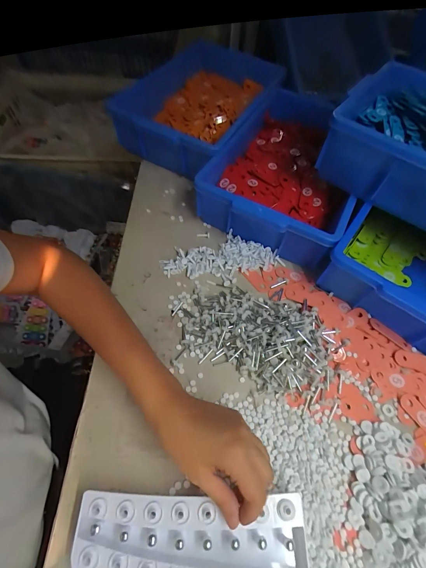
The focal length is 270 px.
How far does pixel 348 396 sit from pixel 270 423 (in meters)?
0.115

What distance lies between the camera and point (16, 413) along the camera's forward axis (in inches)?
12.53

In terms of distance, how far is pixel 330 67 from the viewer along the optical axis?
2.534 ft

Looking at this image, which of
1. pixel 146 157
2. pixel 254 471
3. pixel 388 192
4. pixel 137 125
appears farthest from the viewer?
pixel 146 157

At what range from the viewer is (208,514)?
0.276 metres

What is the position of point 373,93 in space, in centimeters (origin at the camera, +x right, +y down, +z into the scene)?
(27.6, -32.6, 46.6)

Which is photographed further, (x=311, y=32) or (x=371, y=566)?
(x=311, y=32)

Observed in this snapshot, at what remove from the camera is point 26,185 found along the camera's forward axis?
93.1 cm

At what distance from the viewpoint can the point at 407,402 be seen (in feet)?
1.211

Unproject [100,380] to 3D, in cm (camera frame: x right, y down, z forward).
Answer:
(-14.6, 12.5, 35.0)

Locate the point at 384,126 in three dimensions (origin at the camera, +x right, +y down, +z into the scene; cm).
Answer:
(27.6, -25.4, 43.8)

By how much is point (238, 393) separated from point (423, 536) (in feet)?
0.754

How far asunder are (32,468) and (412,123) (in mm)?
724

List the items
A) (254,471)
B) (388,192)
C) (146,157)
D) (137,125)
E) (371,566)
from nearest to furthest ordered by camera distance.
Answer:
(254,471) < (371,566) < (388,192) < (137,125) < (146,157)

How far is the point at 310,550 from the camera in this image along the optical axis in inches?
11.42

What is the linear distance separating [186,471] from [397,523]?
23.1 centimetres

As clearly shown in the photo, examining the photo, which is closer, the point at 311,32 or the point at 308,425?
the point at 308,425

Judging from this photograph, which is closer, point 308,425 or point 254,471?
point 254,471

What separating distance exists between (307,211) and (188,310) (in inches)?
10.61

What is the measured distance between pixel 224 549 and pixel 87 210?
986 millimetres

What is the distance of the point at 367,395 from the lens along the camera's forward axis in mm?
374

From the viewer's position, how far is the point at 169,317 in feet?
1.355

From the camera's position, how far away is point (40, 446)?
0.323 m
